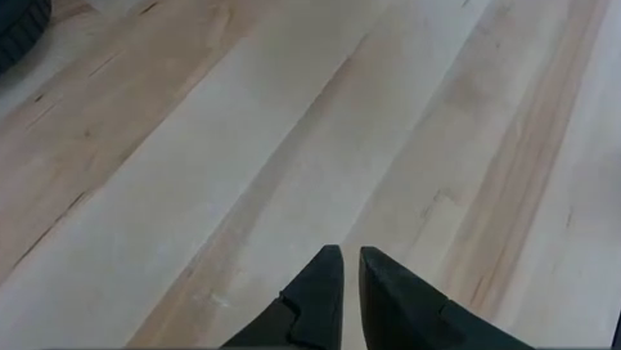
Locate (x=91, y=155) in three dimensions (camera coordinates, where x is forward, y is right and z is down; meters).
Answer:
(0.158, -0.083, -0.007)

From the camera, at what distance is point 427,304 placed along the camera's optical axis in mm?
71

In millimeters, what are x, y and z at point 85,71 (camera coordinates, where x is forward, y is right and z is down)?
(167, -90, -41)

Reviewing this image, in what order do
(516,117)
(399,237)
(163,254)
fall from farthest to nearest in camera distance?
(516,117) > (399,237) > (163,254)

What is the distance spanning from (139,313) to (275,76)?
0.11 meters

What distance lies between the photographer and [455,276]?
18.4cm

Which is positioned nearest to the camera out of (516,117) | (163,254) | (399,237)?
(163,254)

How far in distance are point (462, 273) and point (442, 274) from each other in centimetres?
1.0

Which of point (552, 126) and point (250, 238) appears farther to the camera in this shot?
point (552, 126)

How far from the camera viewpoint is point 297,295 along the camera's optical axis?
0.245 feet

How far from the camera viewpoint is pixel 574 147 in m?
0.23

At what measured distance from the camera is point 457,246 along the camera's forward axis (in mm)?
189

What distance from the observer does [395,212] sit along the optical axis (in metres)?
0.18

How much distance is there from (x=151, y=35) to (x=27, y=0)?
0.148 feet

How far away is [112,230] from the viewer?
0.15 metres

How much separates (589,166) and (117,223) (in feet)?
0.78

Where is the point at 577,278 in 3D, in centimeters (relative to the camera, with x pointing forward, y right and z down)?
(20.1, 13.2, 5.1)

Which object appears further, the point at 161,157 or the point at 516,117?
the point at 516,117

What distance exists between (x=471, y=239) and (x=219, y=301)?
11.6cm

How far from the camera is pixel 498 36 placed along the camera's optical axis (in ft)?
0.77

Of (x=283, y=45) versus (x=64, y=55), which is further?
(x=283, y=45)

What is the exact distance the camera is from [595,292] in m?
0.20

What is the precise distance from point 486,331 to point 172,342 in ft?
0.39
